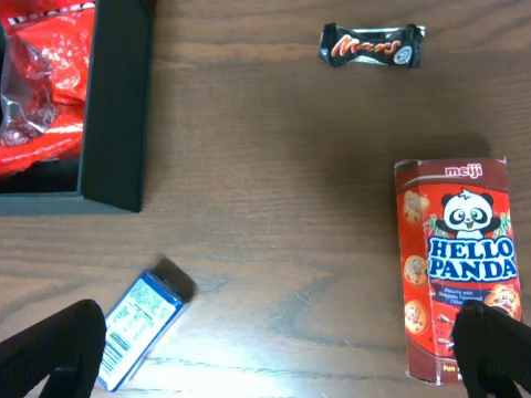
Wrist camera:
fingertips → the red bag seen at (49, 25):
0.283 meters
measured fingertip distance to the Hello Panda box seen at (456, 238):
0.176 meters
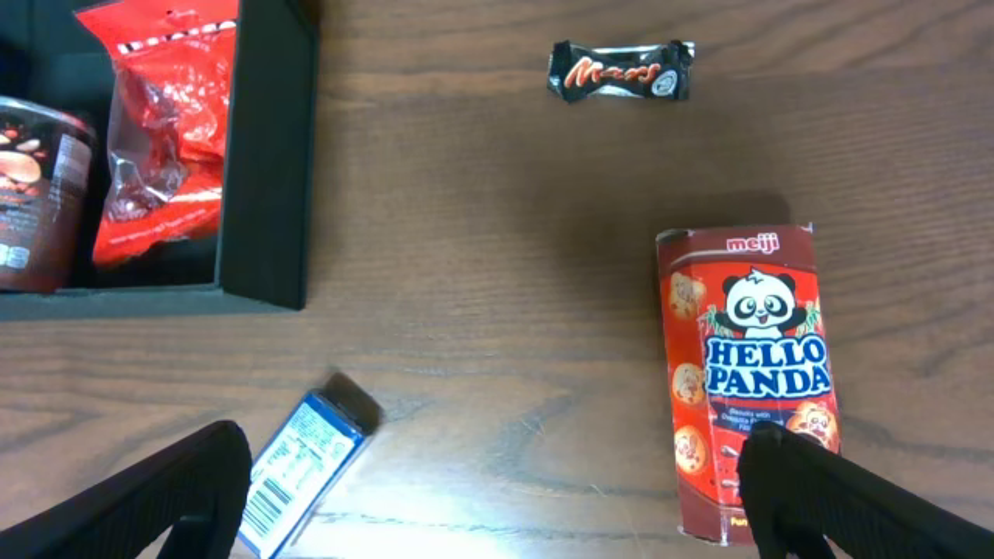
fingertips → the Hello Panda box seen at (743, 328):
0.178 meters
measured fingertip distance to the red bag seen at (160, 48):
0.280 meters
